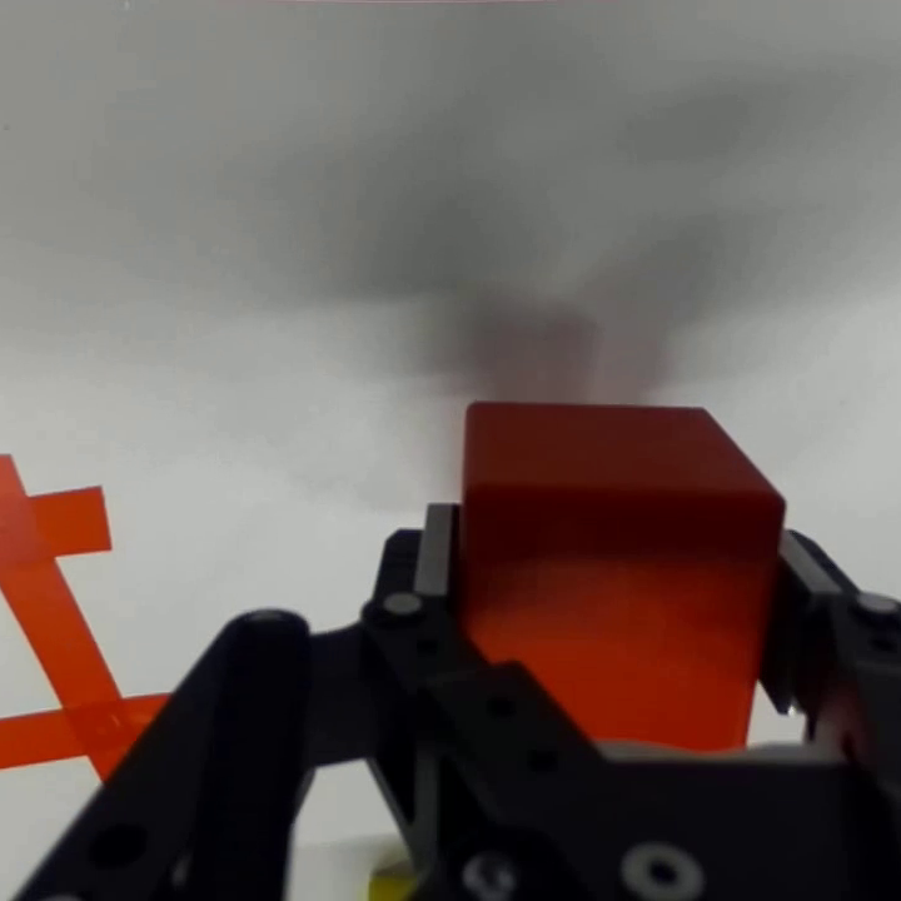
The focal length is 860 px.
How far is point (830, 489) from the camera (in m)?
0.215
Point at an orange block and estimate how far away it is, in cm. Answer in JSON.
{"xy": [622, 508], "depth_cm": 13.5}
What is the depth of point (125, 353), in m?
0.200
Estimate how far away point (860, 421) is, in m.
0.208
